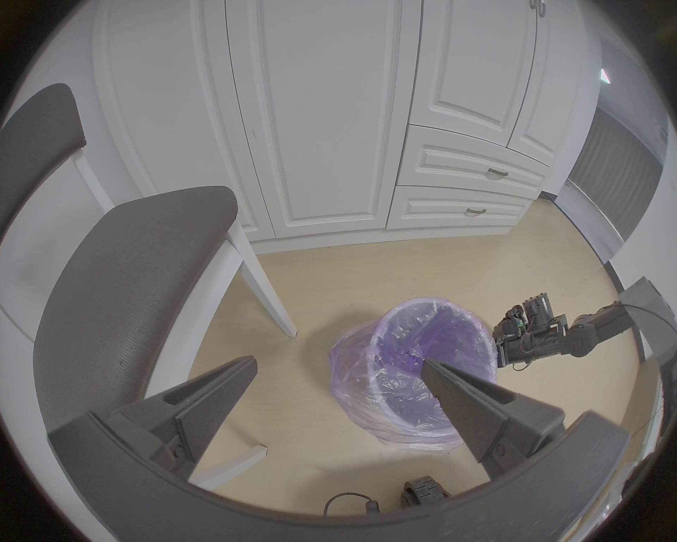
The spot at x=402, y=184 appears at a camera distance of 514 mm.
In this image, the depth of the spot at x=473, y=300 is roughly 571 mm.
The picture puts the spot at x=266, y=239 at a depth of 622 mm.
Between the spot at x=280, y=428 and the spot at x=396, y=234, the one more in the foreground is the spot at x=280, y=428.
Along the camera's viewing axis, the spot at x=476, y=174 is 489 mm out.
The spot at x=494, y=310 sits 541 mm from the camera.
